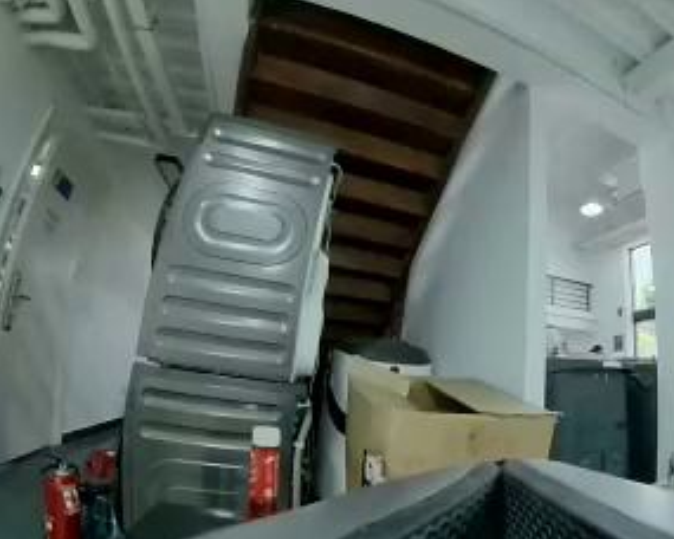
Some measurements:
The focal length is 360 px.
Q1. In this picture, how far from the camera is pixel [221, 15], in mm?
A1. Approximately 1596 mm.

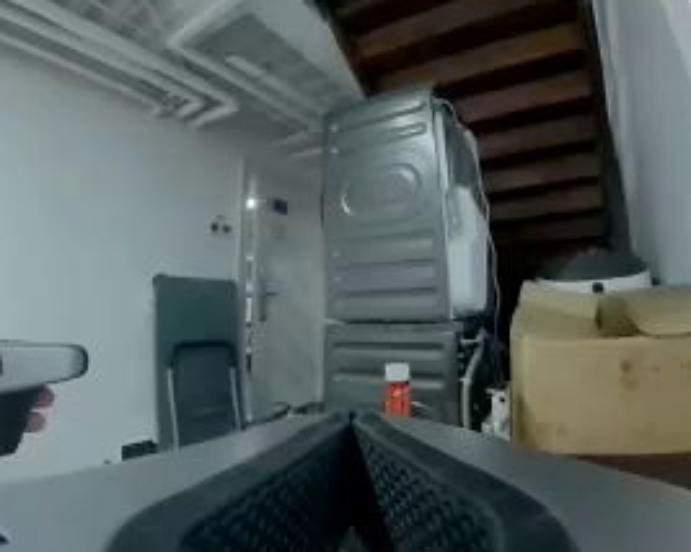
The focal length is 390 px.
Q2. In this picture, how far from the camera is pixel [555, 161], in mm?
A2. Approximately 2187 mm.

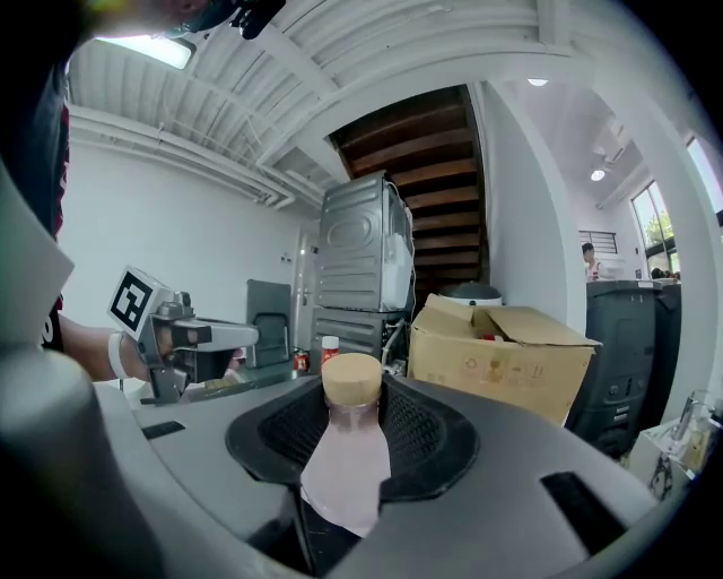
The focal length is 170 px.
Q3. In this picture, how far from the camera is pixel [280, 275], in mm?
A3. Approximately 2351 mm.

